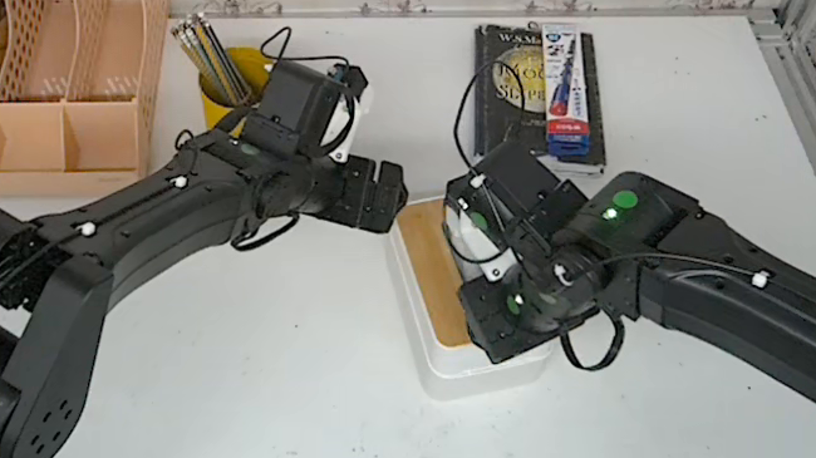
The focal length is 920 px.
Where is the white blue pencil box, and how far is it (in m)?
(566, 57), 1.144 m
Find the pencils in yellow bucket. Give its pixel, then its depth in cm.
(207, 55), 98.8 cm
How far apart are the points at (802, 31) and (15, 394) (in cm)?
115.5
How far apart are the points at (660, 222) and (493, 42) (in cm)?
63.5
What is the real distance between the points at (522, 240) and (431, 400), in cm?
32.0
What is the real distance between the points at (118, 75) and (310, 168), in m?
0.449
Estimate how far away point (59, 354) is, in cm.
49.6
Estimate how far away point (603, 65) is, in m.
1.170
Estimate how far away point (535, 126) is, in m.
1.092
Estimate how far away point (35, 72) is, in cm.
116.0
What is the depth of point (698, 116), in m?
1.123
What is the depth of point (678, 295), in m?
0.530
